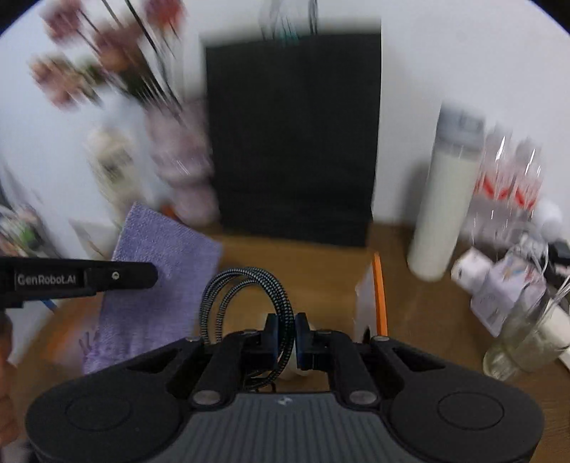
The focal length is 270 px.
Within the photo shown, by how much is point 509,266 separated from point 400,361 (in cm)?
33.5

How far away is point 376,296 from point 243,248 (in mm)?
164

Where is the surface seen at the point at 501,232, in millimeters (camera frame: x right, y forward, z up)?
(371, 348, 40)

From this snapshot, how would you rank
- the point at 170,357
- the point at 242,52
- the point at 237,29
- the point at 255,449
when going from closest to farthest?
the point at 255,449 → the point at 170,357 → the point at 242,52 → the point at 237,29

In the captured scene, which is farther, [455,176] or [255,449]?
[455,176]

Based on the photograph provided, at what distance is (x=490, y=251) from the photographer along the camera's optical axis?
36.3 cm

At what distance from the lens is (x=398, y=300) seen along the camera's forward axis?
327 millimetres

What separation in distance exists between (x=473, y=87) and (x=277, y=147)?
1.074 feet

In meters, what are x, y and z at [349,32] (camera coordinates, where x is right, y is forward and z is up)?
(0.071, 0.217, 0.254)

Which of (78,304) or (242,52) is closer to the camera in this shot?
(242,52)

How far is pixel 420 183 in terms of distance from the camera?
0.409 m

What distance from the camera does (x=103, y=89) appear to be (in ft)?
0.976

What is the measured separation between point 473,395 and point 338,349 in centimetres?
4.7

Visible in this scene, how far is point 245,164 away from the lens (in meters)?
0.379

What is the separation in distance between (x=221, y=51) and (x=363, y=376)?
0.399 metres

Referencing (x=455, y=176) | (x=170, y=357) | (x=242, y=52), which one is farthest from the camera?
(x=242, y=52)

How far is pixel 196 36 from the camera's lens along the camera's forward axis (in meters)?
0.330

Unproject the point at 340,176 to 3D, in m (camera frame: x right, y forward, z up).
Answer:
(0.071, 0.340, 0.106)

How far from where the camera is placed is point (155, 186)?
1.759 ft

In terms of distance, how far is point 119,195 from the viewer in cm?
39.0

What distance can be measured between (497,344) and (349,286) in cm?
20.0

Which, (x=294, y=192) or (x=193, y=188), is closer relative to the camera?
(x=294, y=192)

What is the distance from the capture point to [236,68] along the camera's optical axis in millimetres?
291
